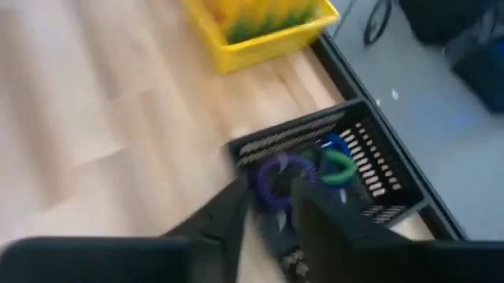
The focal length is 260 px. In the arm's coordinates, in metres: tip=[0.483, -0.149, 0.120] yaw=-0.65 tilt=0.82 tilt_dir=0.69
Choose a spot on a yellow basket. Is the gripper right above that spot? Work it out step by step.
Yellow basket: pixel (235, 56)
Where the gripper would land: (226, 223)
Error right in the image ≈ -0.005 m, after correcting for the viewing angle (in raw pixels, the point is right of the landing spot)
Error up in the image ≈ 0.149 m
Image right, in the arm's axes = (cos(yaw), sin(yaw)) = (cos(-0.65), sin(-0.65)) = (0.796, -0.605)
Image up, in the arm's axes = (-sin(yaw), cos(yaw)) = (0.605, 0.796)
Move = error right * image right + error up * image up = -0.005 * (0.796, -0.605) + 0.149 * (0.605, 0.796) = (0.086, 0.122) m
Target = tip + move = (0.483, -0.149) + (0.086, 0.122) = (0.569, -0.027) m
Distance to move = sqrt(0.086^2 + 0.122^2) = 0.149 m
Lined up (within 0.02 m)? 0.149 >= 0.02, so no
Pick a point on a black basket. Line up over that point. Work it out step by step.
Black basket: pixel (387, 183)
Where the gripper would land: (226, 223)
Error right in the image ≈ 0.153 m
Error up in the image ≈ 0.041 m
Image right, in the arm's axes = (cos(yaw), sin(yaw)) = (cos(-0.65), sin(-0.65)) = (0.796, -0.605)
Image up, in the arm's axes = (-sin(yaw), cos(yaw)) = (0.605, 0.796)
Move = error right * image right + error up * image up = 0.153 * (0.796, -0.605) + 0.041 * (0.605, 0.796) = (0.147, -0.060) m
Target = tip + move = (0.483, -0.149) + (0.147, -0.060) = (0.630, -0.209) m
Distance to move = sqrt(0.147^2 + (-0.060)^2) = 0.159 m
Already lined up (within 0.02 m)? 0.159 >= 0.02, so no
